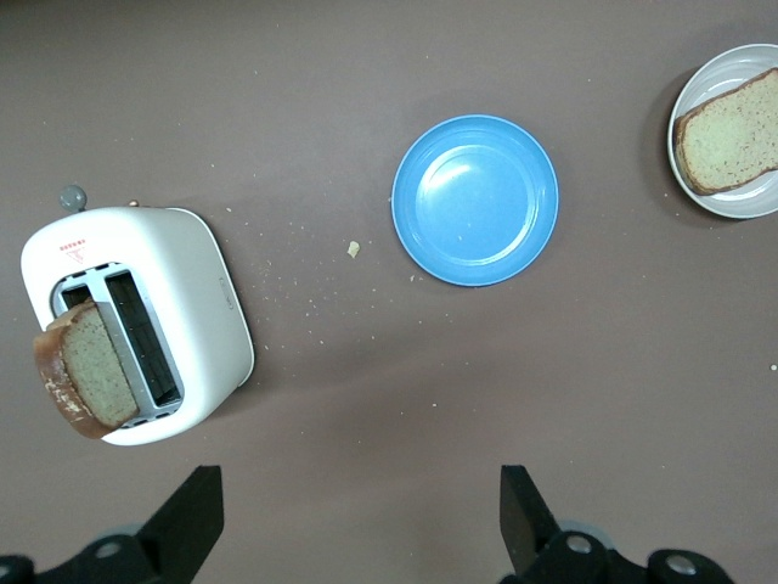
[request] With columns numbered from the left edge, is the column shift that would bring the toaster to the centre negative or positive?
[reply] positive
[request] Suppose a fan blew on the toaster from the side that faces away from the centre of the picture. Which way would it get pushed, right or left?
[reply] right
